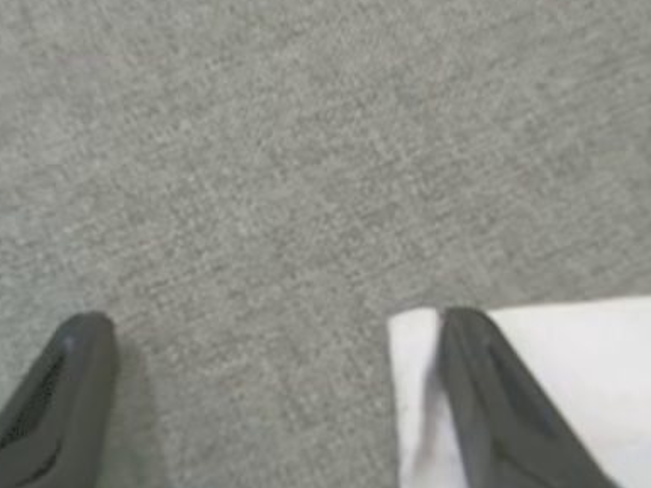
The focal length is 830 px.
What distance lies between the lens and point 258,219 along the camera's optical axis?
0.372 ft

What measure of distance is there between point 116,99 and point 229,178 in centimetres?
2.3

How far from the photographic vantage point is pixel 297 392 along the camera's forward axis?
0.343 feet

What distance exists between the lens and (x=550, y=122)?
12.1cm

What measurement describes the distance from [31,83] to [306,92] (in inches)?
1.65

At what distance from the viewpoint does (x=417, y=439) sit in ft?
0.329

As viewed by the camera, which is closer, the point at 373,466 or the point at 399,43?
the point at 373,466

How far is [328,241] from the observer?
0.368ft

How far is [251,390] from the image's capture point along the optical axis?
0.104 metres

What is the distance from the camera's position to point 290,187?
0.116 m

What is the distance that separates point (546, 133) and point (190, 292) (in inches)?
2.17

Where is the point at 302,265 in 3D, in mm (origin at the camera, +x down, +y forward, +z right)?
(3, 111, -3)

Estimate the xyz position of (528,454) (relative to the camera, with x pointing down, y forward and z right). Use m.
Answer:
(0.020, 0.080, 0.019)

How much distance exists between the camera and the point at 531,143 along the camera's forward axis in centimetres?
12.0

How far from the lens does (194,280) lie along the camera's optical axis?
11.0cm

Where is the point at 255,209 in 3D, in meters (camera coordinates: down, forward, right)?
(-0.005, 0.114, -0.010)

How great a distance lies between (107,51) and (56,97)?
1.1 centimetres

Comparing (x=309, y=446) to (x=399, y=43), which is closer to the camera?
(x=309, y=446)

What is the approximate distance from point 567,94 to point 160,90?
0.060 m

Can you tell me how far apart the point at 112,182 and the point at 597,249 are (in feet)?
0.221
